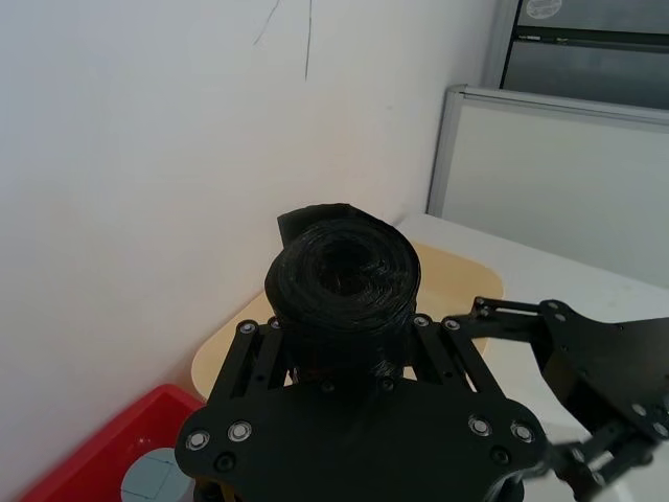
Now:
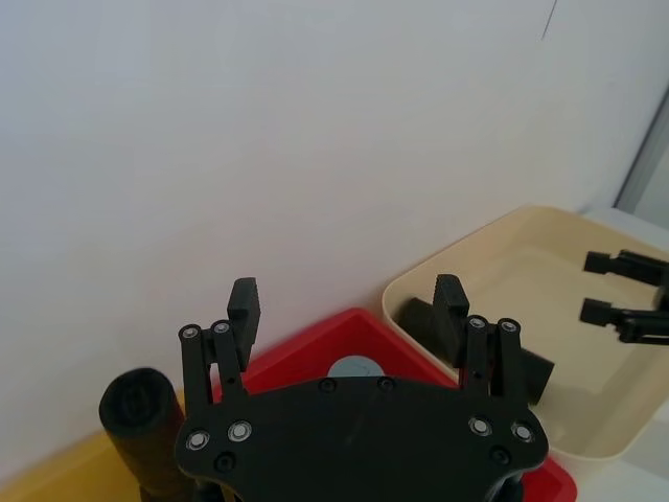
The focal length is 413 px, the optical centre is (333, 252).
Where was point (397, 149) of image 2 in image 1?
[163, 212]
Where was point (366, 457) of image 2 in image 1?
on the gripper
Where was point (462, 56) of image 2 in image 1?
[217, 106]
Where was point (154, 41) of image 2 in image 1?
out of view
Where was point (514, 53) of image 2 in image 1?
[280, 95]
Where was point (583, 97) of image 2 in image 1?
[368, 123]
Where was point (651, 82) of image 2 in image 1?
[428, 101]
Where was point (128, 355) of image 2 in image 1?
out of view
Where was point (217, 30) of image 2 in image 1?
out of view
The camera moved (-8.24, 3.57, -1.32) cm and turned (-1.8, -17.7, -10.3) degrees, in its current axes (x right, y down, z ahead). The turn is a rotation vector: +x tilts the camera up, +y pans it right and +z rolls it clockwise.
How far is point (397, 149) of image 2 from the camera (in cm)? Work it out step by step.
In image 1: (163, 212)
Lens distortion: small
Without the rotation = (163, 212) rotated by (1.8, 17.7, 10.3) degrees = (308, 185)
Disparity in x = 308 - 397 = -89 px
Pixels from centre = 308 - 333 = -25 px
Depth = (focal length * move right - pixels from centre * move ahead) / disparity = (413 * (-8.24) - (-25) * (-1.32)) / (-89) = (-3403.12 - 33) / (-89) = -3436.12 / (-89) = 38.6 cm
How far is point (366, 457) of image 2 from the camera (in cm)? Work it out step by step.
In image 1: it moves with the camera, so can't triangulate
Estimated depth: about 10.8 cm
